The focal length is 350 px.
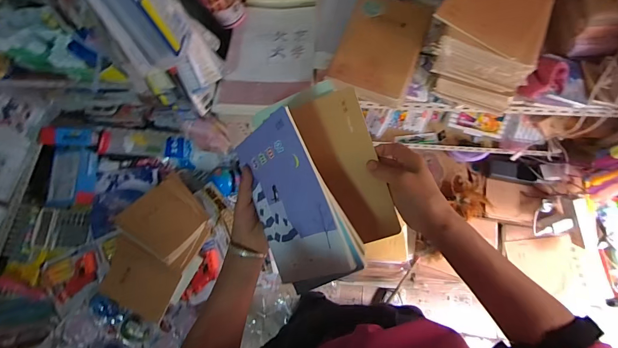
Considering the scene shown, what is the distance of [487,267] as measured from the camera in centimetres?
37.6

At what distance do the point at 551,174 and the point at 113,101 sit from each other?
133.6 centimetres

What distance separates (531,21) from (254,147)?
475 mm

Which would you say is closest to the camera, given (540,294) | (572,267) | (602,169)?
(540,294)

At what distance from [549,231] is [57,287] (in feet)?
4.72

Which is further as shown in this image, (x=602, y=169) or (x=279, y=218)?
(x=602, y=169)

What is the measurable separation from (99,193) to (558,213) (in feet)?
4.60

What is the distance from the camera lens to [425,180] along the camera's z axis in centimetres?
39.8

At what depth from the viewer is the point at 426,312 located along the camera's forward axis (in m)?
1.32

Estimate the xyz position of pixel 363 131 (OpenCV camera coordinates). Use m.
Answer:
(0.075, -0.058, 0.466)

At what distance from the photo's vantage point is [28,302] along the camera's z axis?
1.23 m

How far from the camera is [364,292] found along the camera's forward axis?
1371mm

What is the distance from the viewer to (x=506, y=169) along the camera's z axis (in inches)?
40.26

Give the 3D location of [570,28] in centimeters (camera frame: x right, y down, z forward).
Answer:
(55.7, -30.9, 69.7)

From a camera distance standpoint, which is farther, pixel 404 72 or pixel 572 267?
pixel 572 267

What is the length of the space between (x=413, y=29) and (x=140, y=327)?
42.02 inches

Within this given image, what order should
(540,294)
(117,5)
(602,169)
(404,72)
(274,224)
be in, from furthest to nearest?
(602,169) > (404,72) > (274,224) > (117,5) > (540,294)

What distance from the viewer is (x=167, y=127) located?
1.12m

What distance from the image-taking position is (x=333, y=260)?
1.376 feet

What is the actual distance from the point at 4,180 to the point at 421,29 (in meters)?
1.23

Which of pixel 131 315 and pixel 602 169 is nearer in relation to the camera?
pixel 602 169

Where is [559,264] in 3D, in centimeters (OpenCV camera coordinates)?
(74.7, 26.8, 101.7)

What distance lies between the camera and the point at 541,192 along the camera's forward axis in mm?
1023
